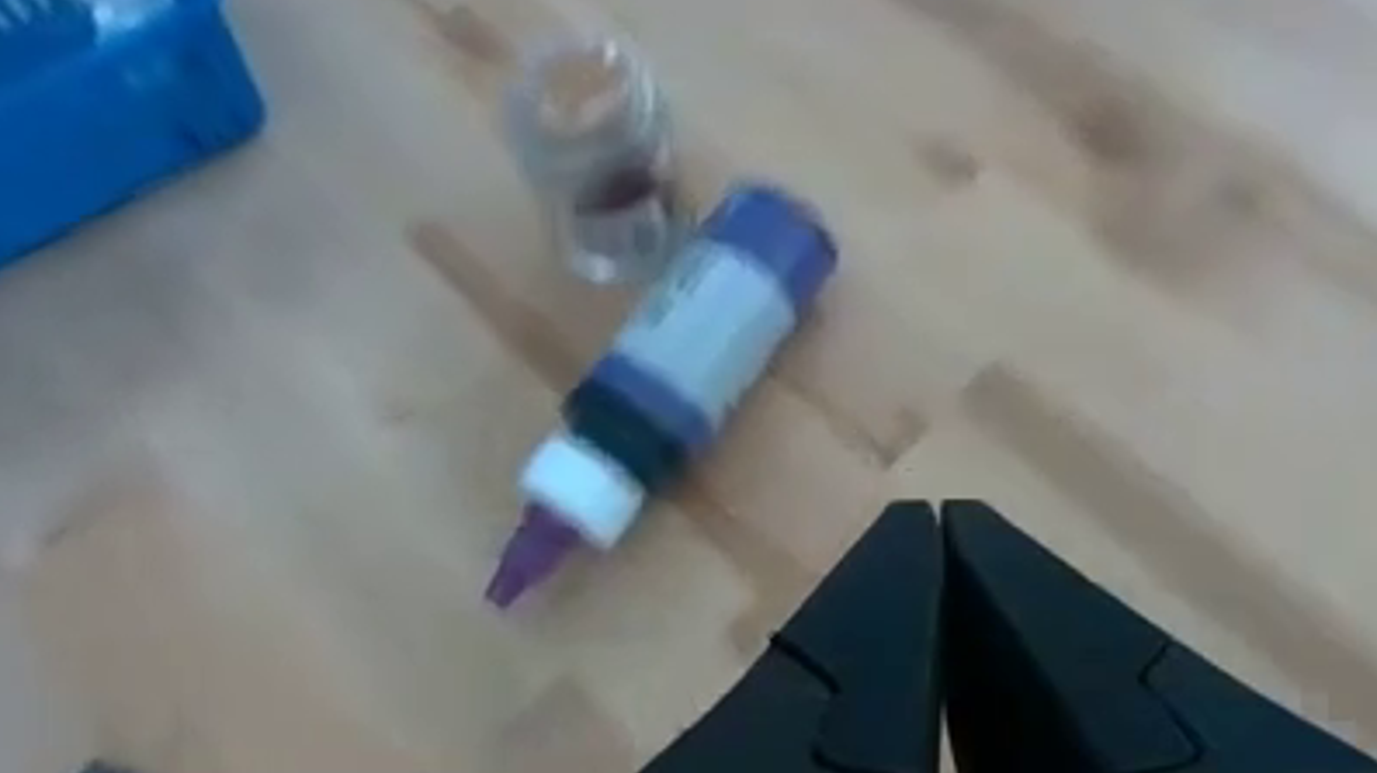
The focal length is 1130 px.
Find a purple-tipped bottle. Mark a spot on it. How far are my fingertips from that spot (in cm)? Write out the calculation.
Where the fingertips would meet: pixel (967, 566), depth ≈ 10.9 cm
Purple-tipped bottle: pixel (671, 383), depth ≈ 26.5 cm
Forward = object depth - fingertip depth = 26.5 - 10.9 = 15.6 cm
Right of the fingertips ≈ -5.5 cm
Down from the fingertips ≈ -1.7 cm
Straight-line distance = √(forward² + right² + down²) = √(15.6² + (-5.5)² + (-1.7)²) = 16.6 cm
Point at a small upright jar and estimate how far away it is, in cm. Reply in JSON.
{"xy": [591, 143], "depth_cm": 27.2}
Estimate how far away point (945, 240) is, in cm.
31.5
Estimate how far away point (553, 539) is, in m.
0.260
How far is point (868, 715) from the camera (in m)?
0.064
